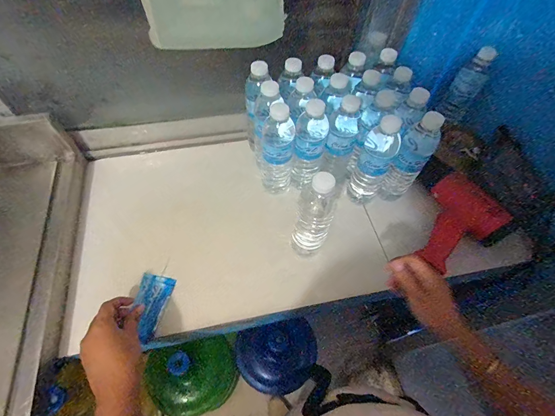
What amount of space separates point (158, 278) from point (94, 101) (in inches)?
14.84

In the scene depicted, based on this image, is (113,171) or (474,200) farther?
(113,171)

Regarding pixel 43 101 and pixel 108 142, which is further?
pixel 108 142

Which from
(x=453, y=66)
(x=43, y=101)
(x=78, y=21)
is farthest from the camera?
(x=453, y=66)

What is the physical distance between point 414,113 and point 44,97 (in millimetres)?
692

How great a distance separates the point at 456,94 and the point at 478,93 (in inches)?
1.88

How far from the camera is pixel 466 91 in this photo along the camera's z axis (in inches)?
25.54

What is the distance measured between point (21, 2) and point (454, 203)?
31.92 inches

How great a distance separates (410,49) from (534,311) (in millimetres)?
550

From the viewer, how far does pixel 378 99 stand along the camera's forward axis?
577 millimetres

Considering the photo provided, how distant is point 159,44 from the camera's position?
50.9 cm

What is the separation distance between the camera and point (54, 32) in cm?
46.9

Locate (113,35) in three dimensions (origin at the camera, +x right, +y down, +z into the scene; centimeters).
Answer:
(-28.1, -29.4, 48.9)

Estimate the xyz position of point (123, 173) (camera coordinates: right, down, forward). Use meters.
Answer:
(-0.362, -0.081, 0.672)

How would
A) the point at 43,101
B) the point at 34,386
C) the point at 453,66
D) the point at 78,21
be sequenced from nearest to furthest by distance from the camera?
the point at 34,386, the point at 78,21, the point at 43,101, the point at 453,66

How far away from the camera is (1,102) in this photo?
51.6 centimetres

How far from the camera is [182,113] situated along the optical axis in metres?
0.624

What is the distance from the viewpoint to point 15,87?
1.661 feet

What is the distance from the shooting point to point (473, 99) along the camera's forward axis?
0.647 meters

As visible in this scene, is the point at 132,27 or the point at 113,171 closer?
the point at 132,27

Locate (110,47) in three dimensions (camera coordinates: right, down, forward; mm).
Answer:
(-293, -282, 502)

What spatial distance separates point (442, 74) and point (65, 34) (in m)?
0.750

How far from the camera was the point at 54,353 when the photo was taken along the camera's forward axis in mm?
429
